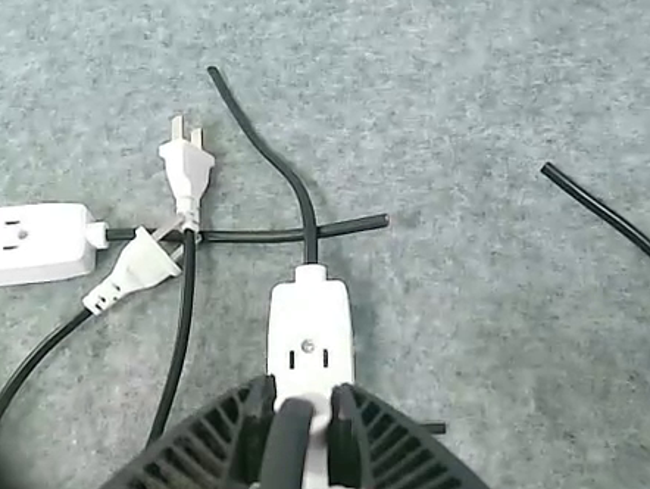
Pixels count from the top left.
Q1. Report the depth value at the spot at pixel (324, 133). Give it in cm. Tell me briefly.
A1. Looking through the camera, the spot at pixel (324, 133) is about 29.8 cm away.

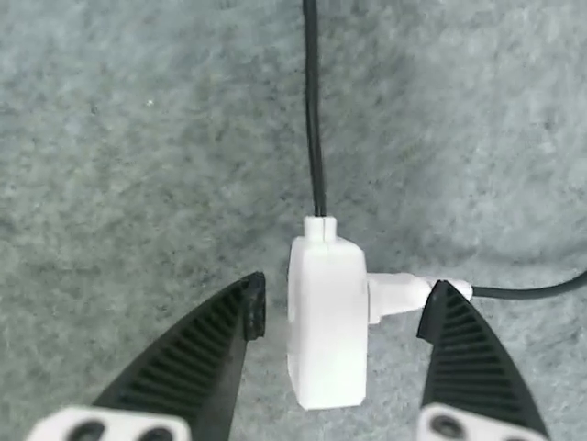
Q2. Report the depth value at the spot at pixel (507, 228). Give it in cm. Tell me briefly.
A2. Looking through the camera, the spot at pixel (507, 228) is about 18.0 cm away.

